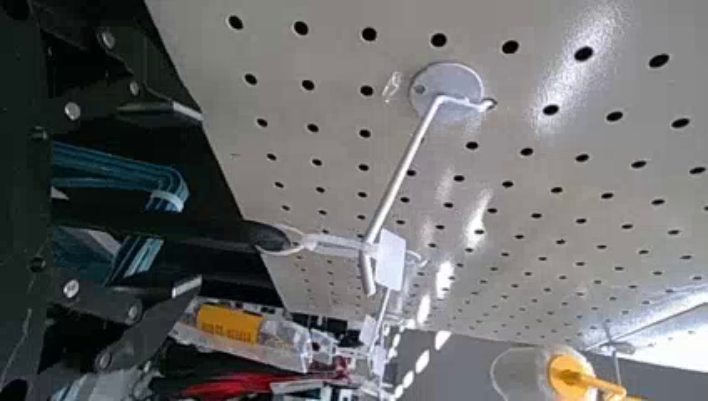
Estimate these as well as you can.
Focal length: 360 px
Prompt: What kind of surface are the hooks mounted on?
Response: A pale perforated panel

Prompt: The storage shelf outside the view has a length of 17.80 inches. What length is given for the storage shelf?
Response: 17.80 inches

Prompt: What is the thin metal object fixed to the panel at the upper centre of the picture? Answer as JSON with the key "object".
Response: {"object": "metal hook"}

Prompt: Tell me whether point [159, 172] is closer to the camera than the point at [209, 234]. (yes/no)
Response: No.

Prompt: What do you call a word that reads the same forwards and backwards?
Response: A palindrome

Prompt: Quick check: how far is point [571, 308] from the point at [209, 234]? Reply in plain English.
Response: Close to 37.5 cm.

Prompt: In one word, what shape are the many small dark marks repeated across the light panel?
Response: Round

